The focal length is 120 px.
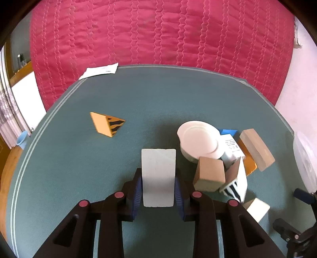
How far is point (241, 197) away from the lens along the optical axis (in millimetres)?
108

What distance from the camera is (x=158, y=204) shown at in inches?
4.21

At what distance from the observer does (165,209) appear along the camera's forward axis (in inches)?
4.38

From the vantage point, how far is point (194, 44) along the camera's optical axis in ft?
1.325

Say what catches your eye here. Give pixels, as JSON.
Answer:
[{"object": "red quilted bedspread", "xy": [158, 34]}]

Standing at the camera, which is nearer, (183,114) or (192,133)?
(192,133)

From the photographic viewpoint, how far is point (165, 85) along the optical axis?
0.979ft

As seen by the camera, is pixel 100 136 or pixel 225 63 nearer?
pixel 100 136

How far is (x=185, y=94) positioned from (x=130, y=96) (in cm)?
12.6

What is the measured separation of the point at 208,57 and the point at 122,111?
506mm

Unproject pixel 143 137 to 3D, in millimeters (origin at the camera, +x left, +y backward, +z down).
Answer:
(23, -174, -3)

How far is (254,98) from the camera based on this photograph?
33.4 cm

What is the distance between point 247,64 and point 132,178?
2.490 feet

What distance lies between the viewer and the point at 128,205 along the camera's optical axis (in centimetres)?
6.7

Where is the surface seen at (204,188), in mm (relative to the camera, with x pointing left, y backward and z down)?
(-49, -120, 53)

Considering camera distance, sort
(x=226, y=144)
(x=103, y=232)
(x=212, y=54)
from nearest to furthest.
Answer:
(x=103, y=232), (x=226, y=144), (x=212, y=54)

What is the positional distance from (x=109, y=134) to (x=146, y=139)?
5.6 cm

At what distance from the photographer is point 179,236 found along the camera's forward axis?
92 millimetres
